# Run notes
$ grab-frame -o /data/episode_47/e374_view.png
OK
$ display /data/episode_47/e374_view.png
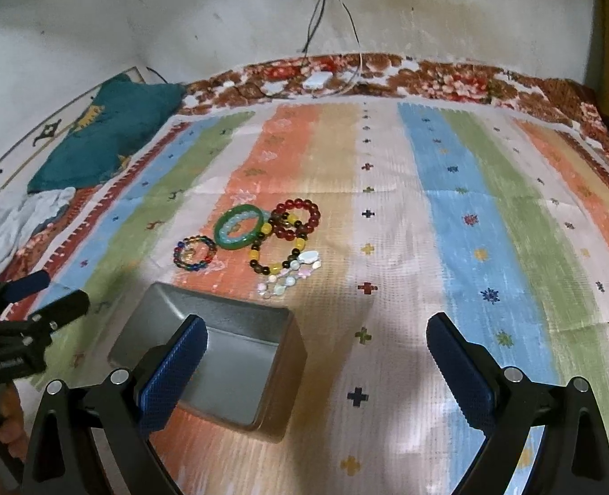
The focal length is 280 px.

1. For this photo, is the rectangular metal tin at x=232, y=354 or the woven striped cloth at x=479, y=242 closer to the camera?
the rectangular metal tin
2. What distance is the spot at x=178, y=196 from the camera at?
45.5 cm
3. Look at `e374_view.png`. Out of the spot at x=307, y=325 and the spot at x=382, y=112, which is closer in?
the spot at x=307, y=325
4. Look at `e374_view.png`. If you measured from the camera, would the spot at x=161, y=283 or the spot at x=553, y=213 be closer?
the spot at x=161, y=283
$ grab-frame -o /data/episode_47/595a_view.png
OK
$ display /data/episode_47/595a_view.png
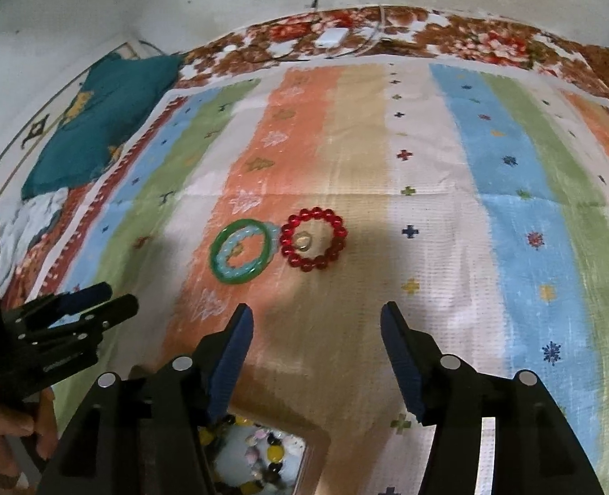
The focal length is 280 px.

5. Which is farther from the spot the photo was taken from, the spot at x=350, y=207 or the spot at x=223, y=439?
the spot at x=350, y=207
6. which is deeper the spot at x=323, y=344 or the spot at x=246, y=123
the spot at x=246, y=123
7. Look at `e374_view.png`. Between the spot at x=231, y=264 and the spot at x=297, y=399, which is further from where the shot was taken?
the spot at x=231, y=264
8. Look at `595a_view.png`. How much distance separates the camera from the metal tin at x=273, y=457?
16.4 cm
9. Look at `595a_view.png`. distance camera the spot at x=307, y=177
33.1 cm
